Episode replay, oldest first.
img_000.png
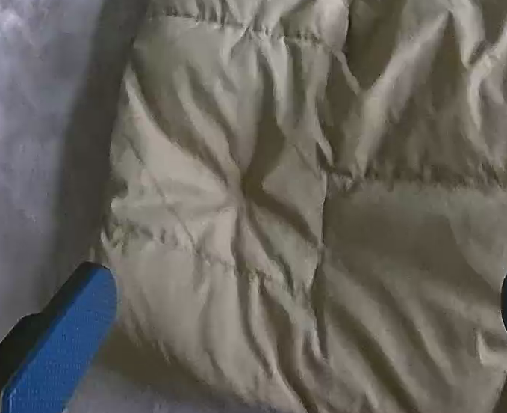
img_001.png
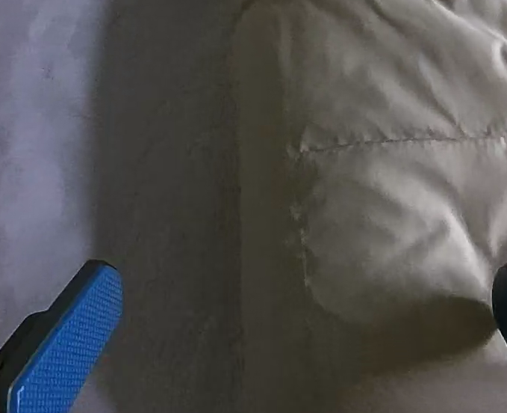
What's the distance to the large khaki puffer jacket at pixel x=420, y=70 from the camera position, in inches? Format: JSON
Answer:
{"value_in": 4.9}
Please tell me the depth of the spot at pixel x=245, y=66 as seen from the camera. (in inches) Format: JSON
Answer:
{"value_in": 6.3}
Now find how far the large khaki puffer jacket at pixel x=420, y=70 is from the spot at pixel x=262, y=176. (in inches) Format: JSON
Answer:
{"value_in": 2.3}
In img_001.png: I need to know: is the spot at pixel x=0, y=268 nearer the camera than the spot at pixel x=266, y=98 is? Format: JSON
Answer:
{"value": false}
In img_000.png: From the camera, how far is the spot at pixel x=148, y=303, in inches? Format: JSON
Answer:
{"value_in": 7.5}
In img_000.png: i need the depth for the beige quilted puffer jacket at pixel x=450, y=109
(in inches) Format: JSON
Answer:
{"value_in": 6.9}
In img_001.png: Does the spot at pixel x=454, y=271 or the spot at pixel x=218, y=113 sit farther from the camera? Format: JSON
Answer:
{"value": "spot at pixel x=218, y=113"}
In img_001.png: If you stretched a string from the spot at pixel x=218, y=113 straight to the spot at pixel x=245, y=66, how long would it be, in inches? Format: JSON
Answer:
{"value_in": 3.1}
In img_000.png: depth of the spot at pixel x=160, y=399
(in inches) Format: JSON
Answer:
{"value_in": 8.3}
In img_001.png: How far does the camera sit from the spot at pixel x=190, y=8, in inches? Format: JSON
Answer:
{"value_in": 10.1}
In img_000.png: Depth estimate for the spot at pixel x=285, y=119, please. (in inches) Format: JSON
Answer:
{"value_in": 8.0}
